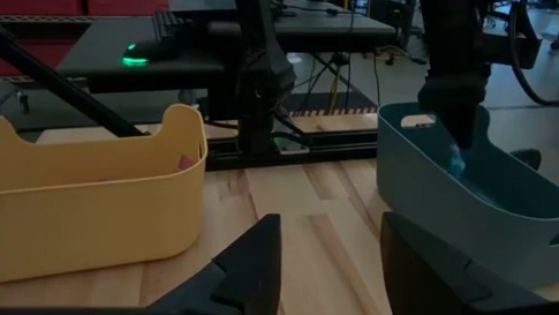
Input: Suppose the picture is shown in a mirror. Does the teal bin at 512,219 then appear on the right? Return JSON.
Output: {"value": "no"}
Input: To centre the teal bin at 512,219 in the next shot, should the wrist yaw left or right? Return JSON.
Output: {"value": "right"}
